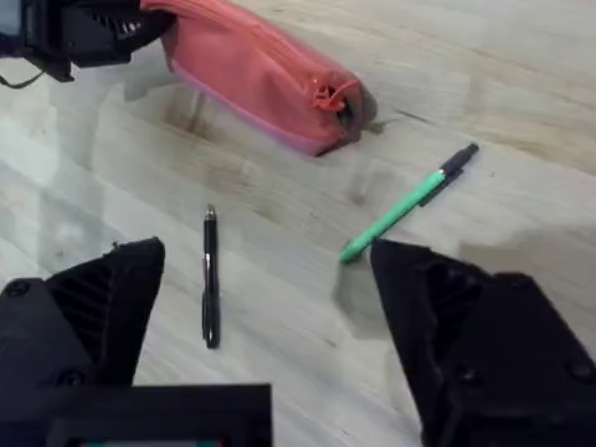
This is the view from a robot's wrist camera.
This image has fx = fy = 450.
When the spot at <427, 221> and the spot at <97, 80> are compared by camera distance, the farther is the spot at <97, 80>.
From where the picture was taken, the spot at <30, 164> is about 56.7 centimeters away.
For the black pen at pixel <212, 276> versus the green pen at pixel <407, 204>, the deeper object is the black pen.
In camera coordinates, the spot at <65, 205> has a depth of 54.0 centimeters.
The spot at <462, 143> lies at roughly 38.0 centimeters from the camera.
From the look of it, the spot at <323, 92> is 34.2 centimeters from the camera.
